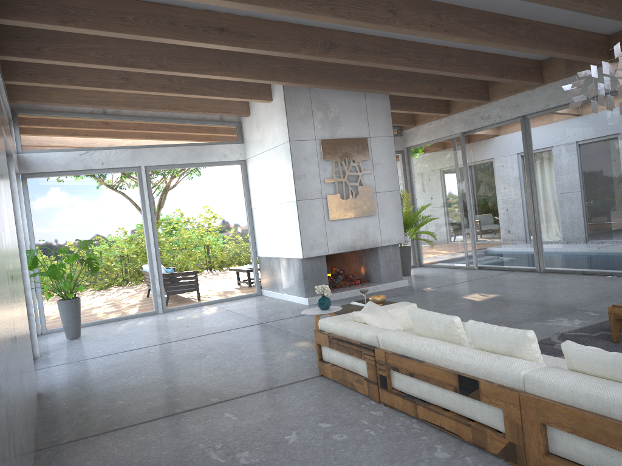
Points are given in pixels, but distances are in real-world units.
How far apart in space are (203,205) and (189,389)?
18.8ft

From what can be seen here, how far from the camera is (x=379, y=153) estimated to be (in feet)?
31.0

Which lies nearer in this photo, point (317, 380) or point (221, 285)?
point (317, 380)

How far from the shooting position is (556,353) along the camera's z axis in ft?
15.3

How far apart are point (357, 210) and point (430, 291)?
1.80 m

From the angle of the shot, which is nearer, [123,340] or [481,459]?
[481,459]

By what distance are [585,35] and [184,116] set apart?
6739 millimetres

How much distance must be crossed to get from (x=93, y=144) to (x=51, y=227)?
5.26 feet

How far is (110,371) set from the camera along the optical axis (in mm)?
5889

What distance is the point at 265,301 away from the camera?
9.75 m

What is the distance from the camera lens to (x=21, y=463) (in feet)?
9.16

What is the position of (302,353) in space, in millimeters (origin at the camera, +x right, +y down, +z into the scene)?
(-93, 1279, 5713)

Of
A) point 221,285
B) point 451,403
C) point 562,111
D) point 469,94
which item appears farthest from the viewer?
point 221,285

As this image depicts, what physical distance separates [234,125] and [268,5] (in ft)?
17.2

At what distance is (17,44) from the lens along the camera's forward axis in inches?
254

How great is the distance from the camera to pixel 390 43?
24.3ft

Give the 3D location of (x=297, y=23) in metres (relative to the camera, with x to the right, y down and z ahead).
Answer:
(-0.17, -2.64, 6.78)

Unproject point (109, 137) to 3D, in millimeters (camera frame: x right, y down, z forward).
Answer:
(-3551, -1687, 9500)

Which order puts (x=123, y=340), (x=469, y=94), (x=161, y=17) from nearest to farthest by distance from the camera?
(x=161, y=17) → (x=123, y=340) → (x=469, y=94)

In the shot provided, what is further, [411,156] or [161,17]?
[411,156]

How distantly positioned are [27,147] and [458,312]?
24.0ft

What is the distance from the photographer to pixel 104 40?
6892mm

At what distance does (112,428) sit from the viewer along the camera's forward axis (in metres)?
4.11
